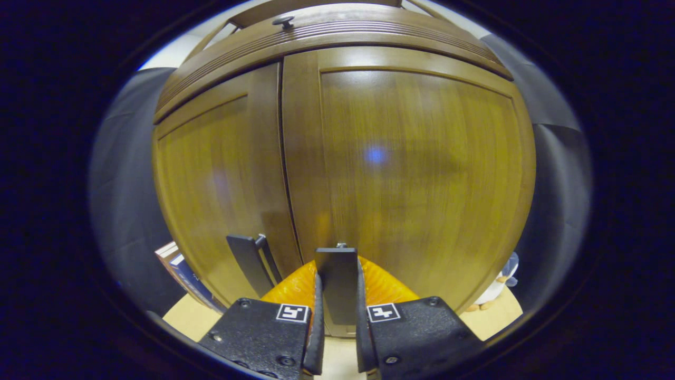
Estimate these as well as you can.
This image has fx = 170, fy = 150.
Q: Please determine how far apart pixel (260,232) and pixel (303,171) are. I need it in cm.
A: 9cm or so.
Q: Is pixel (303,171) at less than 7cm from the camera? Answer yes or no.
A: no
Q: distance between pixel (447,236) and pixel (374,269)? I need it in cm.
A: 9cm or so.
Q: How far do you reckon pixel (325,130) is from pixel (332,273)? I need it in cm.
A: About 12cm, straight-line.
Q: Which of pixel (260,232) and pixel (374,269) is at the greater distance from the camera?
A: Pixel (260,232), it's more distant.
